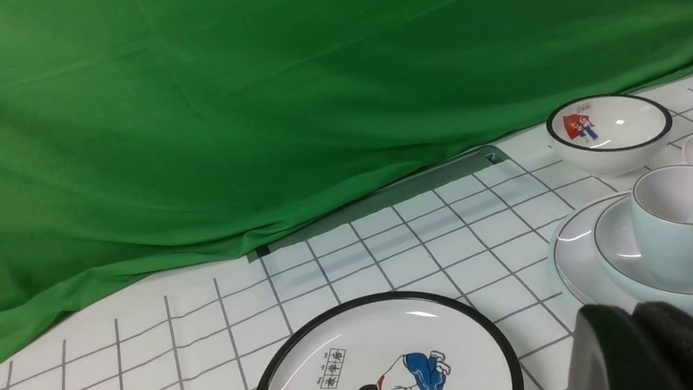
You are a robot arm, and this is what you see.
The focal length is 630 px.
The photo places the spot at pixel (252, 102) at a depth of 59.6 cm.
From the viewpoint of this photo, the spot at pixel (604, 24) is 69.8 cm away.
Seen from the camera, the spot at pixel (67, 102) lies at a depth of 54.4 cm.
